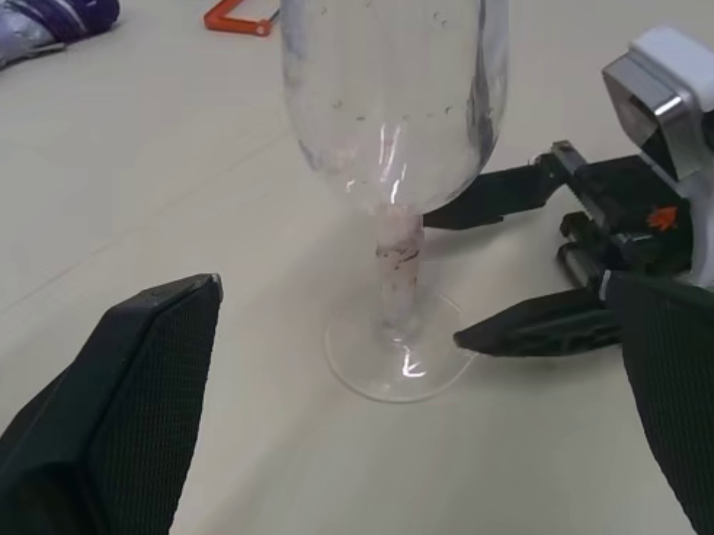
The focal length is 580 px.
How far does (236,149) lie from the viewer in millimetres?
380

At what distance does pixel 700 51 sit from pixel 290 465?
0.212 m

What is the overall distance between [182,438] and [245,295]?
0.671ft

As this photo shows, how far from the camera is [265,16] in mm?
540

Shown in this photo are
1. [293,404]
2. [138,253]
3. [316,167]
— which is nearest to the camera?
[316,167]

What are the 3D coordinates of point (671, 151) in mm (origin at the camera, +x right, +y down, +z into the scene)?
(112, -41, 199)

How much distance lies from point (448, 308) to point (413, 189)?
104 millimetres

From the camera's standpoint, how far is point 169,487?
77 mm

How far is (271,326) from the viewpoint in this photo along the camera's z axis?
0.270 meters

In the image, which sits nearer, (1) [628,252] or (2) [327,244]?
(1) [628,252]

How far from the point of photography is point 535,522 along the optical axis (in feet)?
0.654

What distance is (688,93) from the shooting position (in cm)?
18.9

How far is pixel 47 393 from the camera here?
69 millimetres

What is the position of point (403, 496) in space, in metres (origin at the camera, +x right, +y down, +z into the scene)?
(0.017, 0.083, 0.210)

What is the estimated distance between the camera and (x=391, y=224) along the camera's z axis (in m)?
0.203

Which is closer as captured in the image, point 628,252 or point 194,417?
point 194,417

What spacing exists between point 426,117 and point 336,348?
127 millimetres
